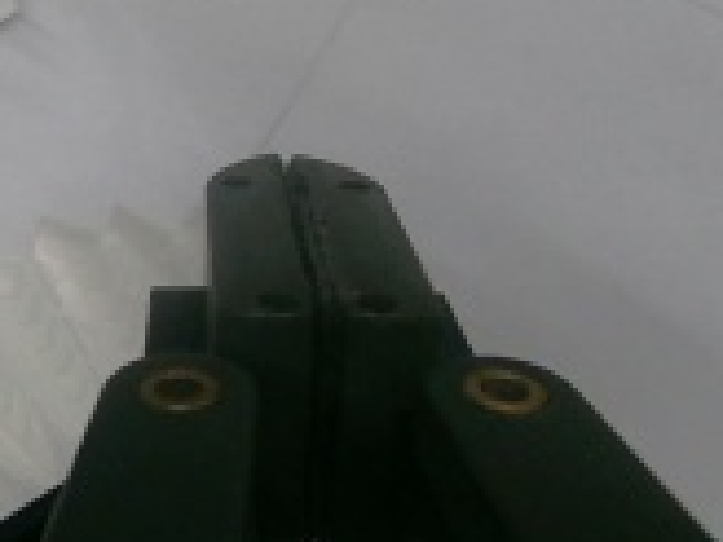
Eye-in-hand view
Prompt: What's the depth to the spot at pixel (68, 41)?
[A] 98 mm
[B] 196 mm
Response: [B]

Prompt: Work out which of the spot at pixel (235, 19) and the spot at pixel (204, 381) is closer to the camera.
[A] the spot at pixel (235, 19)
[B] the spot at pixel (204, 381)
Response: [B]

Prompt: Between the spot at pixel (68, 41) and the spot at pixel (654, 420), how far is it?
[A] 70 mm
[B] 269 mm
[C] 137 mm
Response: [C]

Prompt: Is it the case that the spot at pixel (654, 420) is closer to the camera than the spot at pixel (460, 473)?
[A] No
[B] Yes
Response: [A]

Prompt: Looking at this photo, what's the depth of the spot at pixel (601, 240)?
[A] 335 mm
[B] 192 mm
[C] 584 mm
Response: [B]

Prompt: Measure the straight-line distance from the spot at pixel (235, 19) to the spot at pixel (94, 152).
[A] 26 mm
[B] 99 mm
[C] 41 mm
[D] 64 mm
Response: [C]

